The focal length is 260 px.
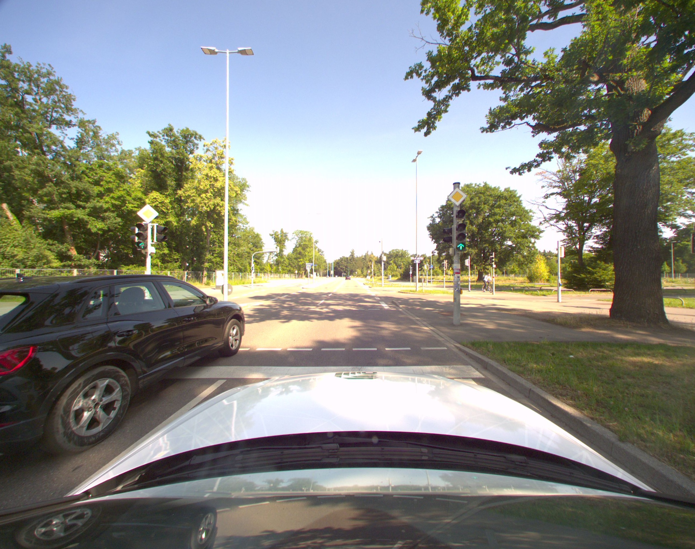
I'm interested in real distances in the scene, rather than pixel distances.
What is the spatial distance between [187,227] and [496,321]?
40558mm

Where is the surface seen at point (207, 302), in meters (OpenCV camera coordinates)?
(-2.36, 0.47, 4.25)

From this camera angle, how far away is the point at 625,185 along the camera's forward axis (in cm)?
708

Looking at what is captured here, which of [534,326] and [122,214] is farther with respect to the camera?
[122,214]

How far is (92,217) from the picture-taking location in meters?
25.9

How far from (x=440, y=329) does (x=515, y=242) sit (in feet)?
151

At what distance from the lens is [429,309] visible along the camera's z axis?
36.7ft

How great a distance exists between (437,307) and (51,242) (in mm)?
30480

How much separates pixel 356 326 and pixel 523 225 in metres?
48.8

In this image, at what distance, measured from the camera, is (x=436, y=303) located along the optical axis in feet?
43.4

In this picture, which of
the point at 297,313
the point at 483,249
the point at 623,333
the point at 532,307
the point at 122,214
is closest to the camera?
the point at 623,333

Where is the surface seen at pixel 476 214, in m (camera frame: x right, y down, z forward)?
(24.17, -11.30, 50.76)

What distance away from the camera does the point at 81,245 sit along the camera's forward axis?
2352cm

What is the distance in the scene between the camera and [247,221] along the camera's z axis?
185 feet

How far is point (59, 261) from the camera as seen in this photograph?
72.7 feet

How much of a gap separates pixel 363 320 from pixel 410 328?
1970mm

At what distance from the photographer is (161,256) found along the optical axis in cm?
3262

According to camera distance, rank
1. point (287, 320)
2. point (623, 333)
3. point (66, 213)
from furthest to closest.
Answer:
point (66, 213) > point (287, 320) > point (623, 333)

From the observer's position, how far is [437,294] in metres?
20.9

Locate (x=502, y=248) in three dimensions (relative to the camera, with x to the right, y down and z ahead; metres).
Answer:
(27.73, -4.56, 48.18)

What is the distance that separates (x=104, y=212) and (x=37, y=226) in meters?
5.05

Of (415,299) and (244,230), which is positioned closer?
(415,299)

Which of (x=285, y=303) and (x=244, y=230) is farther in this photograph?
(x=244, y=230)
